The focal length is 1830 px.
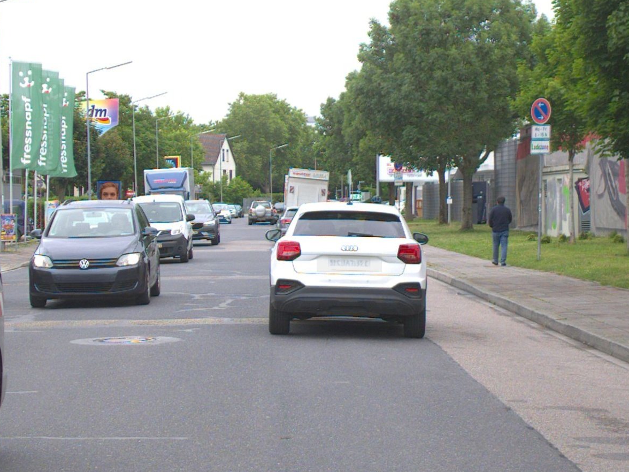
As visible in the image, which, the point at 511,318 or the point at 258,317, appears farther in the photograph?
the point at 511,318

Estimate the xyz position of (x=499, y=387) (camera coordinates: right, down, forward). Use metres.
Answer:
(1.57, 1.27, 15.54)

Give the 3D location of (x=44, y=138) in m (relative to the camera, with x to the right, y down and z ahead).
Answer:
(-10.06, -3.60, 68.03)

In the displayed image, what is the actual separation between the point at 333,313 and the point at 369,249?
82 cm

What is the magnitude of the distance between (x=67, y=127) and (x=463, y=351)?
54.1 metres

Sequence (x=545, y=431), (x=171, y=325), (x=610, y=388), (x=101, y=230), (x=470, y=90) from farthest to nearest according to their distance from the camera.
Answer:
(x=470, y=90)
(x=101, y=230)
(x=171, y=325)
(x=610, y=388)
(x=545, y=431)

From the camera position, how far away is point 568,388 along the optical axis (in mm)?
15793

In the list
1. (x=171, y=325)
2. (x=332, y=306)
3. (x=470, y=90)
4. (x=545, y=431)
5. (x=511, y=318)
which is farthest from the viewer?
(x=470, y=90)

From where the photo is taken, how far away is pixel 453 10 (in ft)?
245

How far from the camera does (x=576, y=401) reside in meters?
14.7

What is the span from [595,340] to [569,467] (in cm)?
1106

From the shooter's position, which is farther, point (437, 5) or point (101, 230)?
point (437, 5)

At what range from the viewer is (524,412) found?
13.7 meters

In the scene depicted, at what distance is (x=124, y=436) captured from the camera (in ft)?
39.4

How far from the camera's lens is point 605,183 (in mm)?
66973

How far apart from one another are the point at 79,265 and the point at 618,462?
53.4 ft

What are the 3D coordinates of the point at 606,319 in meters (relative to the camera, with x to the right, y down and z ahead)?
(3.76, 1.07, 23.76)

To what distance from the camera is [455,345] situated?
20.1m

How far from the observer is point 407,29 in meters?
77.2

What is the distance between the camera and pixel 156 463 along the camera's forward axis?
1075 centimetres

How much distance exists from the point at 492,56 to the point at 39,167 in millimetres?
18772

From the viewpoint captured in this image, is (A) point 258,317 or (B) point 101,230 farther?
(B) point 101,230

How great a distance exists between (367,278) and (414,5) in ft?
188
